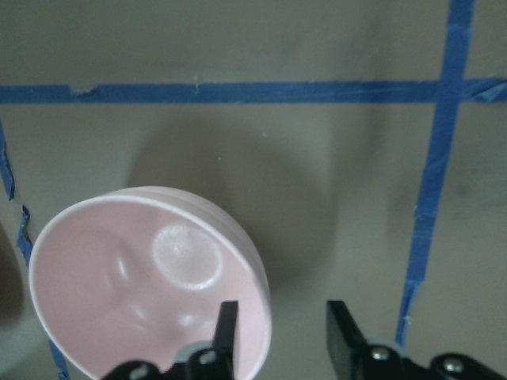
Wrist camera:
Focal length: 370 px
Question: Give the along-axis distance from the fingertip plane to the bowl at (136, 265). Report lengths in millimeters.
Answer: 73

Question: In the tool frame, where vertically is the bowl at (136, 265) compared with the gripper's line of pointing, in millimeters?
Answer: up by 3

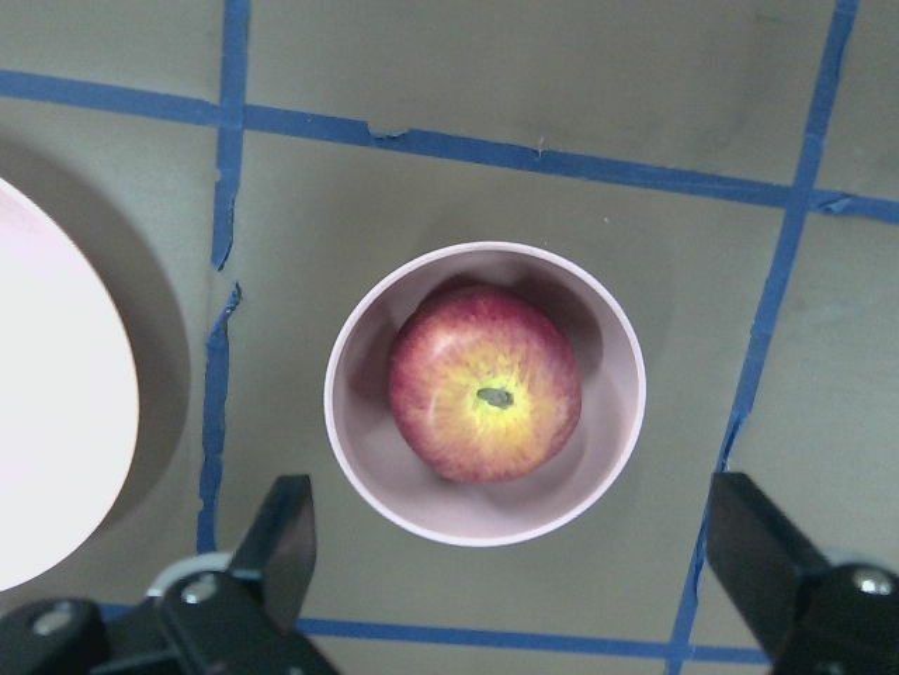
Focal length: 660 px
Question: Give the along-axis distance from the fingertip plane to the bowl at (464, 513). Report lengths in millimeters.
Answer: 98

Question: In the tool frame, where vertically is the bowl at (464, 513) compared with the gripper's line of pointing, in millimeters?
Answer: down by 55

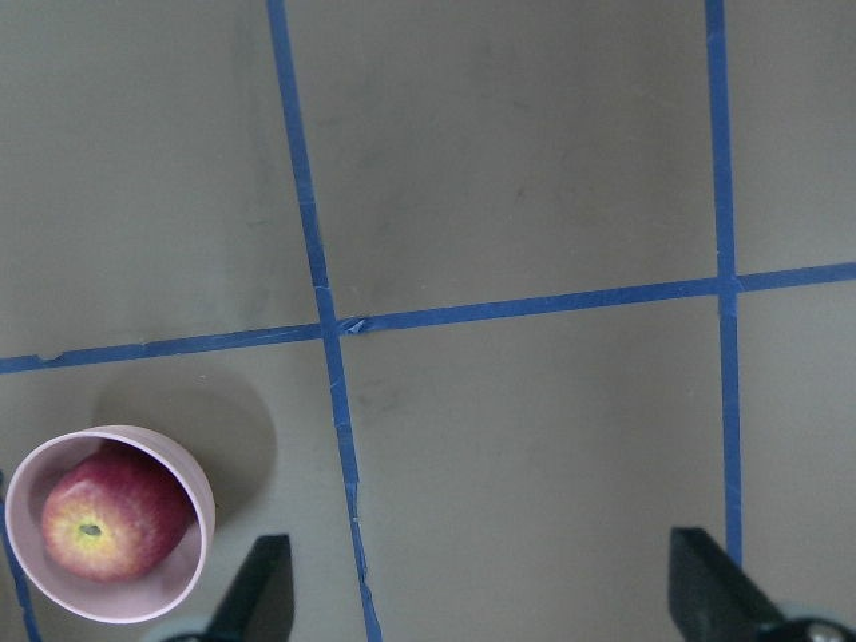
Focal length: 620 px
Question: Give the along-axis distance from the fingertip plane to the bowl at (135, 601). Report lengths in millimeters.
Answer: 200

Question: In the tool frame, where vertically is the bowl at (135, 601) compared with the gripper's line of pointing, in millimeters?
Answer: down by 133

